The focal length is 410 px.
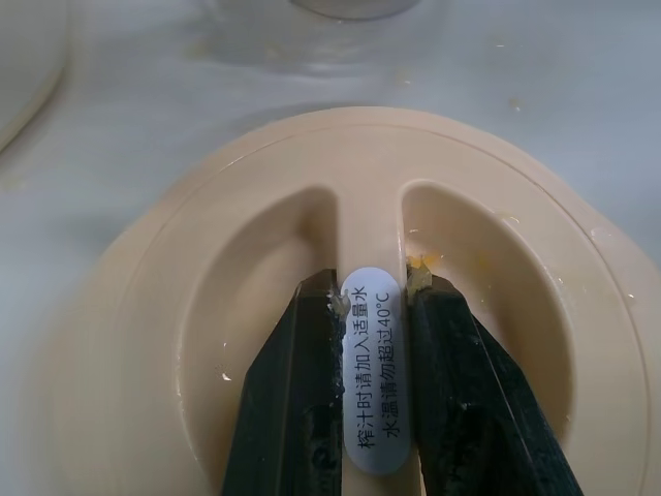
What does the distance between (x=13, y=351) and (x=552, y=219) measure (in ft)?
0.48

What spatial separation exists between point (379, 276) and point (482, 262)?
0.108 feet

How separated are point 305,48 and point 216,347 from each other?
11.0cm

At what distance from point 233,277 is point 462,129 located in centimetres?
7.6

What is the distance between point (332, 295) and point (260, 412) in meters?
0.03

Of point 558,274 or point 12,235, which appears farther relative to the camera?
point 12,235

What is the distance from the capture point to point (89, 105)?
0.14 meters

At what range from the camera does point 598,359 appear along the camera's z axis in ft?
0.29

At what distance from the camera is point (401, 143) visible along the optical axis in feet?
0.37

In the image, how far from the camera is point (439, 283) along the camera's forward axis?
0.292 ft

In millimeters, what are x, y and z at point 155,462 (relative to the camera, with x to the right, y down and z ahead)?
(-35, 43, 81)

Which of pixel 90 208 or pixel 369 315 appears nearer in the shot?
pixel 369 315

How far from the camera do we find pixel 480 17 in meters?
0.15

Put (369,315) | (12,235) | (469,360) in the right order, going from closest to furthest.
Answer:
1. (469,360)
2. (369,315)
3. (12,235)

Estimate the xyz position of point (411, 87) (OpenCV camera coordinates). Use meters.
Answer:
(0.029, -0.058, 0.142)

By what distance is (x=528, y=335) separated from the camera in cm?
9.7

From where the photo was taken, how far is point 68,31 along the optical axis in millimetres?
142

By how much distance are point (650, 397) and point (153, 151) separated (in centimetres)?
15.0

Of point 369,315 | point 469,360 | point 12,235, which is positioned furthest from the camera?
point 12,235

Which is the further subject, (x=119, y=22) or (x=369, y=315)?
(x=119, y=22)

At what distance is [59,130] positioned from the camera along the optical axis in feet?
0.44

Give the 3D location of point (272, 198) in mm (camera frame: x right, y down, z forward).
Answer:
(-15, -13, 105)

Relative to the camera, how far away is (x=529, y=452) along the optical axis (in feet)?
0.18
